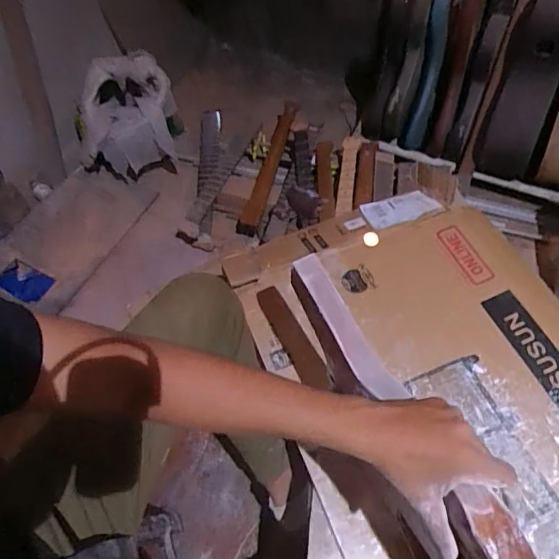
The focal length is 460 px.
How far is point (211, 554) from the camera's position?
39.02 inches

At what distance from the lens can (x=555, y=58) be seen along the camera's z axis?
3.980 ft

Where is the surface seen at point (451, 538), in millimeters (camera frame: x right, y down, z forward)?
(151, 226, 401)

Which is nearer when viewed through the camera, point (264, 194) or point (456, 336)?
point (456, 336)

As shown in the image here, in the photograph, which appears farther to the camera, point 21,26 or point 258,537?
point 21,26

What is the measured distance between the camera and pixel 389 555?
62.9cm

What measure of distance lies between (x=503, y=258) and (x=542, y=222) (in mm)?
725

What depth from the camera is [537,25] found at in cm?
120.2

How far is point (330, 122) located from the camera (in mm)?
1873

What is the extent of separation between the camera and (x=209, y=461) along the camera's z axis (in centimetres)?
108.4

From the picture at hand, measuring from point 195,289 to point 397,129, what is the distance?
43.45 inches

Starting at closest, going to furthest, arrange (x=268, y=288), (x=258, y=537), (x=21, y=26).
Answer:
(x=268, y=288) → (x=258, y=537) → (x=21, y=26)

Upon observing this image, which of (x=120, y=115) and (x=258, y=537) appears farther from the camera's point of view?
(x=120, y=115)

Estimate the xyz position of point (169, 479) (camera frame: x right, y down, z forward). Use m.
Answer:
(-0.257, 0.466, 1.066)

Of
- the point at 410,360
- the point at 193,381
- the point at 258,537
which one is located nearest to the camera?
the point at 193,381

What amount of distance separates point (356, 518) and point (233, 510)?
473 millimetres

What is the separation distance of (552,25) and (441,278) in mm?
833

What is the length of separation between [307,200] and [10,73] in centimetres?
93.3

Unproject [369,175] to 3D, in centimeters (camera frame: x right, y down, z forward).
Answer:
(27.7, -31.9, 140.9)

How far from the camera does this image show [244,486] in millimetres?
1056

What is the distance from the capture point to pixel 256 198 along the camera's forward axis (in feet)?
4.692

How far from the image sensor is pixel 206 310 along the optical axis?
2.230 feet

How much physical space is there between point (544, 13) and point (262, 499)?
139.8 cm
